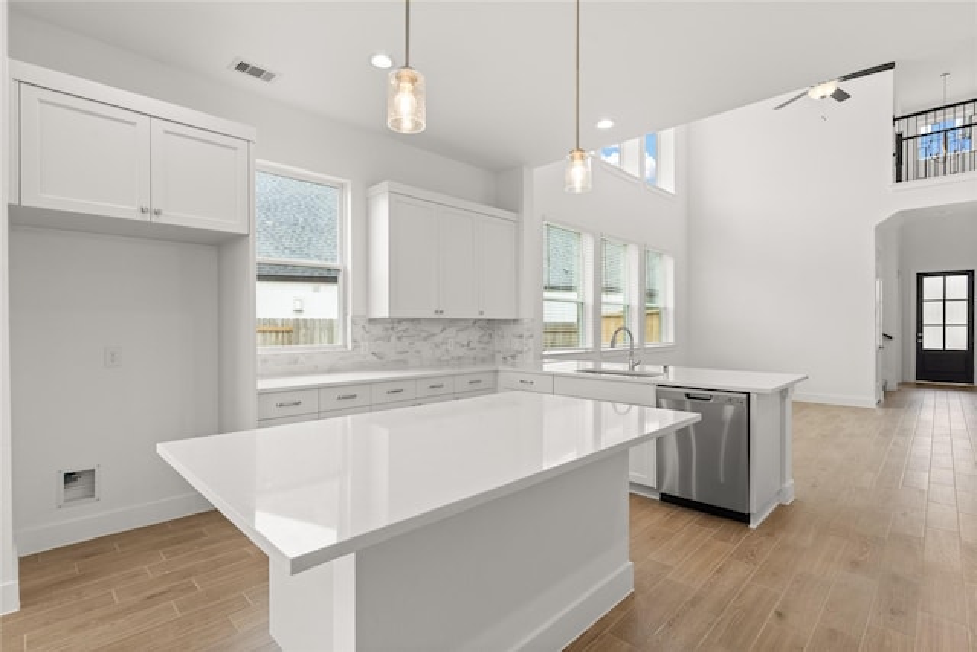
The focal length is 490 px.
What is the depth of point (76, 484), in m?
2.914
